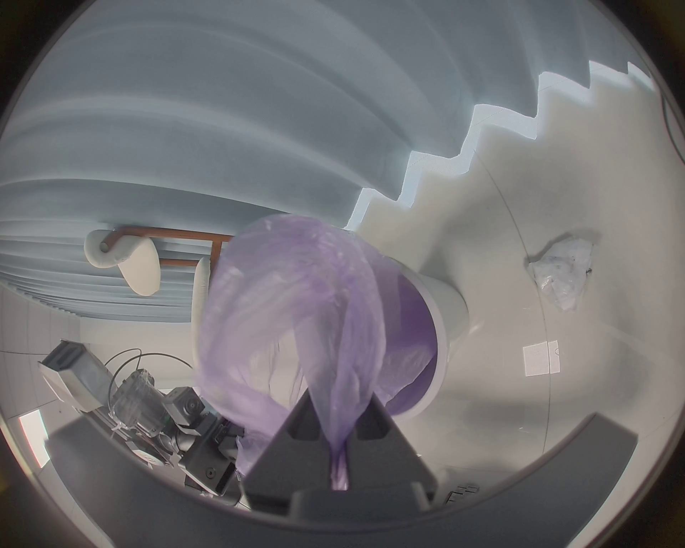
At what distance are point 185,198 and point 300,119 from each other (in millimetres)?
395

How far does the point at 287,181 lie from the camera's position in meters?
0.419

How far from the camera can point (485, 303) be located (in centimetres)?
31.1

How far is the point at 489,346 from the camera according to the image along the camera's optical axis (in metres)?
0.295

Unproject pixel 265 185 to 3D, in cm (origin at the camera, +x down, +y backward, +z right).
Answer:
(-21.1, -39.2, -18.3)

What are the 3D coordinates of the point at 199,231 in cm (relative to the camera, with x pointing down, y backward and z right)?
(-12.6, -44.1, -41.1)

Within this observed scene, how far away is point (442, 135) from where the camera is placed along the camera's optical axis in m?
0.273

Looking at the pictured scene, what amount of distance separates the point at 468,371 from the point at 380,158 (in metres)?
0.499

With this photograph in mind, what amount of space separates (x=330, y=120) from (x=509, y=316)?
1.603 feet

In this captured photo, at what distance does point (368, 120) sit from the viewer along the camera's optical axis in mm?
307

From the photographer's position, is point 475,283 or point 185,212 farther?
point 185,212

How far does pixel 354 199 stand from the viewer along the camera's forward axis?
1.834ft

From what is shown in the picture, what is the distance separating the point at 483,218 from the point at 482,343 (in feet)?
0.832

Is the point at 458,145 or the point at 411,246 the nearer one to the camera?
the point at 458,145

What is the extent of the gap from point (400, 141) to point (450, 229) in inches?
9.53

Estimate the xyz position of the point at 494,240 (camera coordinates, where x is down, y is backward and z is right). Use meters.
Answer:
(-0.067, -0.300, 0.301)

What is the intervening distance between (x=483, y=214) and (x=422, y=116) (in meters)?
0.225

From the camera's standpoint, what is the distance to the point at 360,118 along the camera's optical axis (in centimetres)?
29.6

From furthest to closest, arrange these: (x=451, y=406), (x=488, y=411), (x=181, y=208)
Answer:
(x=181, y=208) → (x=451, y=406) → (x=488, y=411)

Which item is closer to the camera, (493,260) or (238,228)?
(493,260)

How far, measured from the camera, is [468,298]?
337 millimetres

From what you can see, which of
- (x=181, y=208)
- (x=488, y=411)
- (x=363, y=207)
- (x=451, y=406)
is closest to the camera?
(x=488, y=411)

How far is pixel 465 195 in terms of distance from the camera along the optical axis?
0.341m
